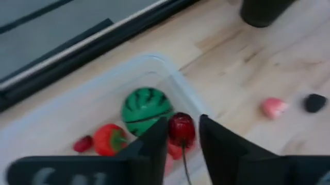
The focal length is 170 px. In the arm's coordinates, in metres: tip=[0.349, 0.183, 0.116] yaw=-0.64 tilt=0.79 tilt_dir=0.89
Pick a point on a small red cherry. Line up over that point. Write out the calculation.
Small red cherry: at (181, 128)
Where the gripper would land: (182, 122)
Gap right in the image ≈ -0.001 m
Gap up in the image ≈ -0.006 m
Image right, in the arm's axes = (cos(yaw), sin(yaw)) = (cos(-0.64), sin(-0.64)) = (0.802, -0.597)
Image up, in the arm's axes = (-sin(yaw), cos(yaw)) = (0.597, 0.802)
Move = gap right × image right + gap up × image up = -0.001 × (0.802, -0.597) + (-0.006) × (0.597, 0.802) = (-0.004, -0.004) m
Goal = tip + move = (0.349, 0.183) + (-0.004, -0.004) = (0.345, 0.179) m
Distance to move = √((-0.004)² + (-0.004)²) = 0.006 m
Lined up already (within 0.02 m)? 0.006 < 0.02, so yes
